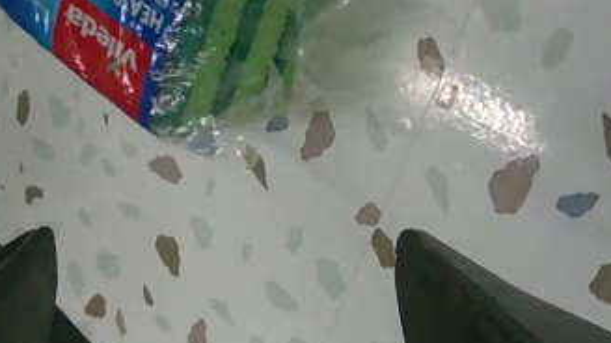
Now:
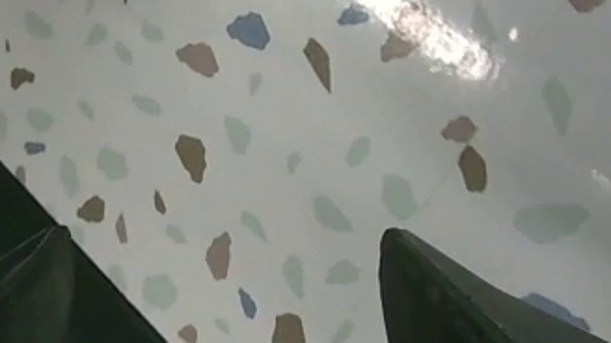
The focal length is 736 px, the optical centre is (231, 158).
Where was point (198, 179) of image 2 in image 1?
[175, 273]
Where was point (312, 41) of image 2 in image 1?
[249, 148]
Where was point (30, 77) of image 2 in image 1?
[40, 193]
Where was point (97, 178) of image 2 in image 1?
[98, 277]
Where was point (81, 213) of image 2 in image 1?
[87, 310]
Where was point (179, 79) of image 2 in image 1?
[153, 186]
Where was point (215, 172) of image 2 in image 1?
[187, 265]
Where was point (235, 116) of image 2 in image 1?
[198, 215]
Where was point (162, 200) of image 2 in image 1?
[150, 293]
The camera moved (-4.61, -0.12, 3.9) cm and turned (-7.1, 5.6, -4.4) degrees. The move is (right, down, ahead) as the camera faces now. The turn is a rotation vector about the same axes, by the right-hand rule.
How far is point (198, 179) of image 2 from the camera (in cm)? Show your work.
Same point in image 1: (175, 273)
Lens distortion: small
Corrected for the turn = (175, 273) rotated by (7.1, -5.6, 4.4) degrees = (98, 174)
Parallax in x = 98 - 198 = -100 px
Pixels from centre = 98 - 231 = -133 px
Depth = (focal length · move right - pixels from centre · move ahead) / parallax = (736 · (-4.61) - (-133) · 3.9) / (-100) = (-3392.96 - (-518.7)) / (-100) = -2874.26 / (-100) = 28.7 cm
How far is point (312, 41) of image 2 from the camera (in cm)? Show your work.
Same point in image 1: (249, 148)
Lens distortion: small
Corrected for the turn = (249, 148) rotated by (7.1, -5.6, 4.4) degrees = (181, 55)
Parallax in x = 181 - 312 = -131 px
Pixels from centre = 181 - 231 = -50 px
Depth = (focal length · move right - pixels from centre · move ahead) / parallax = (736 · (-4.61) - (-50) · 3.9) / (-131) = (-3392.96 - (-195)) / (-131) = -3197.96 / (-131) = 24.4 cm
